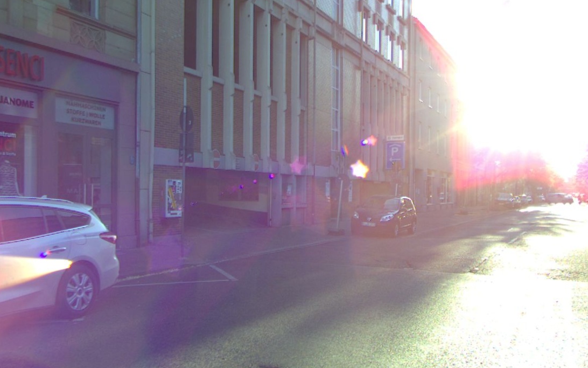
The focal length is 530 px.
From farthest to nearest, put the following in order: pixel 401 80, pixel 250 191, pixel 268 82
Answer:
pixel 401 80 > pixel 250 191 > pixel 268 82

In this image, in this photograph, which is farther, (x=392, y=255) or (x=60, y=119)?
(x=392, y=255)

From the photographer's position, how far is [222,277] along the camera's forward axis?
927cm

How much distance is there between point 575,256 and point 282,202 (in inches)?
410

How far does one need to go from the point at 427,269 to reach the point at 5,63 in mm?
9082

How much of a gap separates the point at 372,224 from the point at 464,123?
41763mm

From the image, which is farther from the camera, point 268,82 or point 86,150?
point 268,82

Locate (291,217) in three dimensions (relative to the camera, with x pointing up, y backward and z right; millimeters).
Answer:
(-1343, -22368, -166)

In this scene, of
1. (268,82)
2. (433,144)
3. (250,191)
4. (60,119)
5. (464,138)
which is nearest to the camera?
(60,119)

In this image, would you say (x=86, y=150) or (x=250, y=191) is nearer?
(x=86, y=150)

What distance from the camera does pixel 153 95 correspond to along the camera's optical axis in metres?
14.0

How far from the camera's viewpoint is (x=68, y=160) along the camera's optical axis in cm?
1420

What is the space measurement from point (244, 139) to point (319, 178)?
6.50m

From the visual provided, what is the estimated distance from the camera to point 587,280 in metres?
9.50

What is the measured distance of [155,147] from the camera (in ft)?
46.8

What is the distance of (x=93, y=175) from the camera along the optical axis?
13.6 metres

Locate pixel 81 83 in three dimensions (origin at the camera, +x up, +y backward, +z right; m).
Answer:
(2.22, -11.64, -4.84)

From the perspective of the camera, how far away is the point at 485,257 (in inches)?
509

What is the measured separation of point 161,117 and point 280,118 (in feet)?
24.3

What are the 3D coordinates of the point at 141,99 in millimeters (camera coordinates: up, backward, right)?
(2146, -13702, -4013)

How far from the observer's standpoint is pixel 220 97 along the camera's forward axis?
57.7 ft

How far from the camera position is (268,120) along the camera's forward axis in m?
20.0

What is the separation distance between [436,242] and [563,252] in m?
3.42
